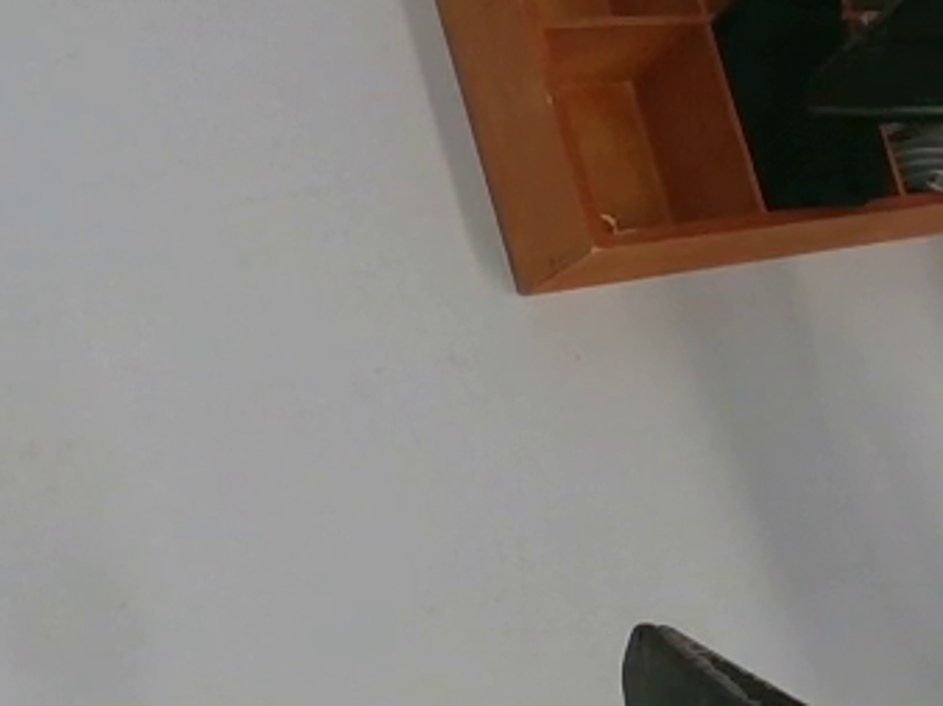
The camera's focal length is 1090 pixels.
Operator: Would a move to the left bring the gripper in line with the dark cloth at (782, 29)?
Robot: no
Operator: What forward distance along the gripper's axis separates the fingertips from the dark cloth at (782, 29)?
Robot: Close to 35.4 cm.
